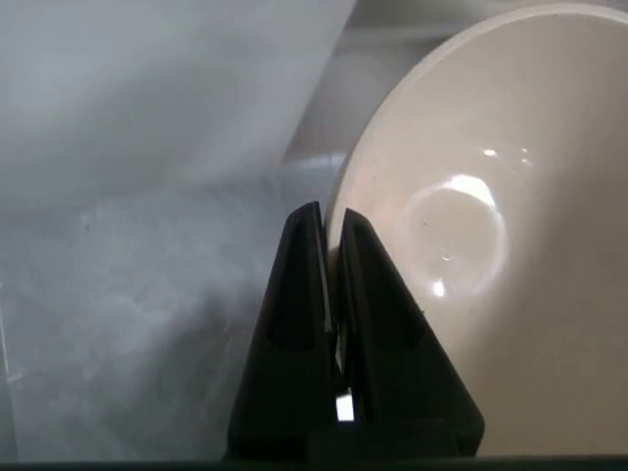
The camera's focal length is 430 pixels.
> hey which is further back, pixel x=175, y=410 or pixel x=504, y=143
Pixel x=175, y=410.
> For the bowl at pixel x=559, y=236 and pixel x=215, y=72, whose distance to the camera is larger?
Pixel x=215, y=72.
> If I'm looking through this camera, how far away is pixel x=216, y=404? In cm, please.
66.2 cm.
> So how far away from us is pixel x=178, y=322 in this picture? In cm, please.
66.6 cm.
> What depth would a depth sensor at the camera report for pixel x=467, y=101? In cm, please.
14.6 cm.
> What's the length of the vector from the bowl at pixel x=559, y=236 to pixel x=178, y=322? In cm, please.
60.0 cm.
